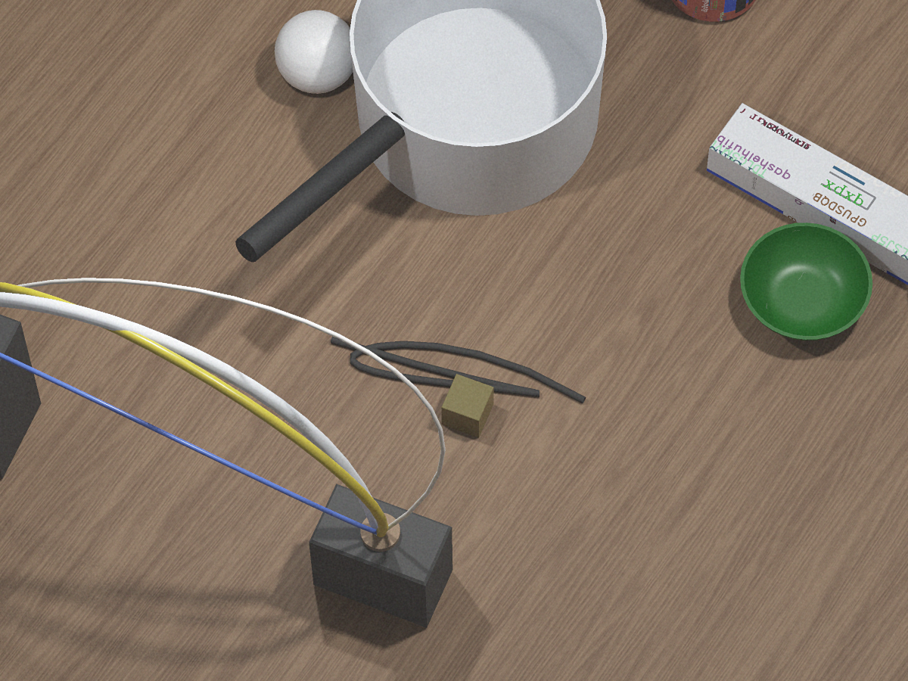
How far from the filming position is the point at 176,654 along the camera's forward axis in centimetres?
270.1

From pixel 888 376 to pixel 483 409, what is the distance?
1.044ft

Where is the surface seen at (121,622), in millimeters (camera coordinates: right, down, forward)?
(-250, 212, 2713)

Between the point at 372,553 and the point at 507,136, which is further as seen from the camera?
the point at 507,136

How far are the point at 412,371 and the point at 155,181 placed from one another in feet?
0.87

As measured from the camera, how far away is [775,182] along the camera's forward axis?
2.83 metres

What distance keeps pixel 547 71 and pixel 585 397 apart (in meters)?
0.29

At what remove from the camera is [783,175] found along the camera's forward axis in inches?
111.72

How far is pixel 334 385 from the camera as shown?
280.1 cm

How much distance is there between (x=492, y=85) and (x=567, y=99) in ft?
0.20

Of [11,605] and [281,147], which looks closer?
[11,605]

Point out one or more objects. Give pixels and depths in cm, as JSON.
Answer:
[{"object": "pot", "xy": [462, 106], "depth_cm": 290.8}]

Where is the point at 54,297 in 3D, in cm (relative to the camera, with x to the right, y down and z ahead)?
(-27.6, -3.0, 250.0)

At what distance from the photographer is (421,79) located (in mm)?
2919

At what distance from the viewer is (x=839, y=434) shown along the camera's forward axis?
2.78m

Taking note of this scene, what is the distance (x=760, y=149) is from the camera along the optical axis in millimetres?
2848

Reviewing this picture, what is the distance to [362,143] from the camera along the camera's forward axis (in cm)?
275.8
